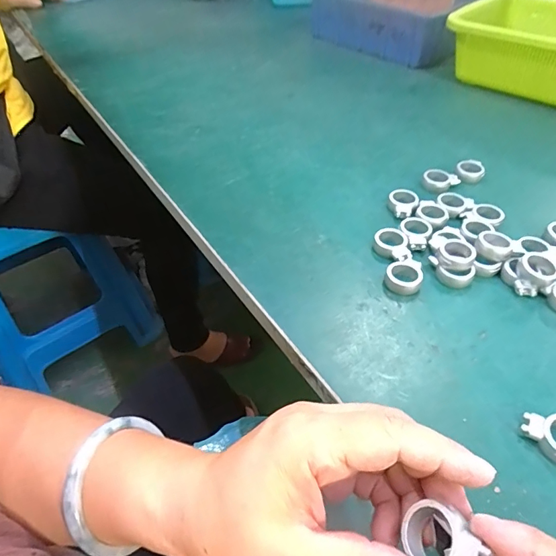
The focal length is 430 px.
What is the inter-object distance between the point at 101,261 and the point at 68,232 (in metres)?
0.181

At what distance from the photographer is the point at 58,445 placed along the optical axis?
0.232m

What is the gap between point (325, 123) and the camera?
0.509m

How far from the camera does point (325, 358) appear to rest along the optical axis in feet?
0.883

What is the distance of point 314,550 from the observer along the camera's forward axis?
159mm

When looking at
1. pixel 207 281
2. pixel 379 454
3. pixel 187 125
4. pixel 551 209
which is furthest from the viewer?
pixel 207 281

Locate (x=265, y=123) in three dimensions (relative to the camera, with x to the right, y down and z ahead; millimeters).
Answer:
(-15, -184, 508)

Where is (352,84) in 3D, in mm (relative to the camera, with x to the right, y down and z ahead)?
(105, -273, 602)

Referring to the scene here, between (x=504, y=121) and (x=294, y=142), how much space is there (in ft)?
0.836

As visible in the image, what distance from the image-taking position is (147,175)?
0.412 meters

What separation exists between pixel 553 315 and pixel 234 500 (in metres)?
0.251

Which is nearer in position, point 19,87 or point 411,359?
point 411,359

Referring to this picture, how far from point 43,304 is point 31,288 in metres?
0.057

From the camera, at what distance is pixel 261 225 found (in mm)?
366

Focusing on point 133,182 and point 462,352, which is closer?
point 462,352

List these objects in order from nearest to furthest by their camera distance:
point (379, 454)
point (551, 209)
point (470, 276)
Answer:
1. point (379, 454)
2. point (470, 276)
3. point (551, 209)

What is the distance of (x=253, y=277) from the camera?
1.055 feet

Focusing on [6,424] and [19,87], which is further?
[19,87]

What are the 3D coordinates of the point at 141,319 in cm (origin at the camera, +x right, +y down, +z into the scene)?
(-35.6, 10.9, 111.2)

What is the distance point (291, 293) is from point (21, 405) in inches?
7.27

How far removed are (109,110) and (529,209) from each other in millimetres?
486

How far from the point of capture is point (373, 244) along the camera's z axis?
34.4 cm

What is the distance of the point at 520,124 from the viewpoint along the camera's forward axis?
49.9cm
